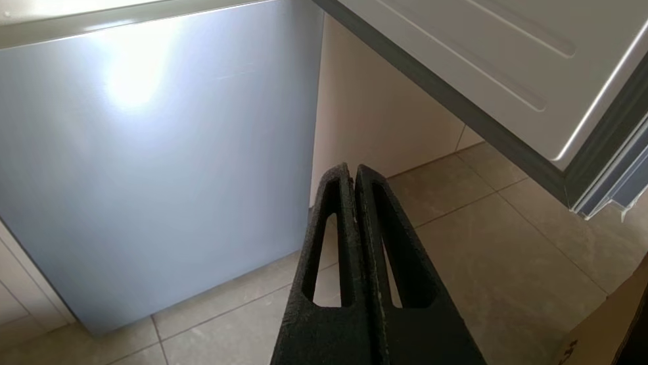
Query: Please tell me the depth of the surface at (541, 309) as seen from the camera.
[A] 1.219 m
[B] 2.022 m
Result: [A] 1.219 m
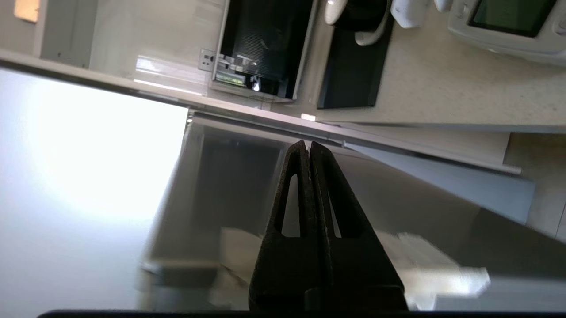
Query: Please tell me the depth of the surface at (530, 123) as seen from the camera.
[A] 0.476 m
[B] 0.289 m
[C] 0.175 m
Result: [B] 0.289 m
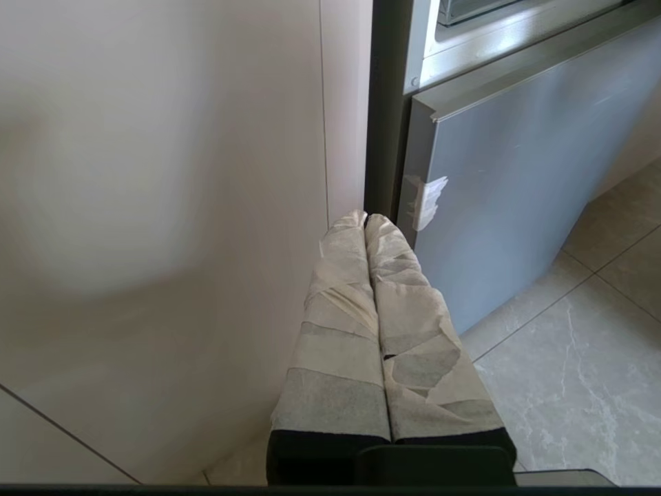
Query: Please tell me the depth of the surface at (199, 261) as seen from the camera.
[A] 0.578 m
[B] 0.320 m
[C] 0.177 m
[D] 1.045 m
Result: [A] 0.578 m
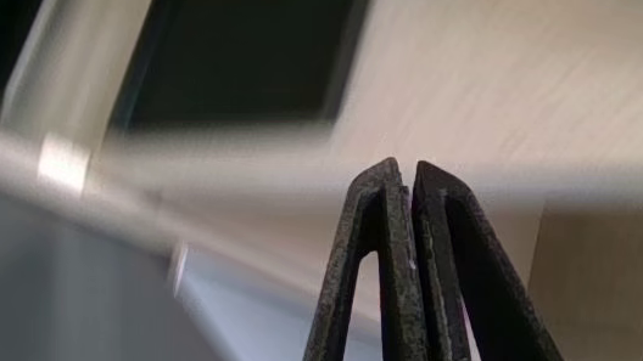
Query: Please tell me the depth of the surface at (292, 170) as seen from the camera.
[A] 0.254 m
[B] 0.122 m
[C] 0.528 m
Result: [C] 0.528 m
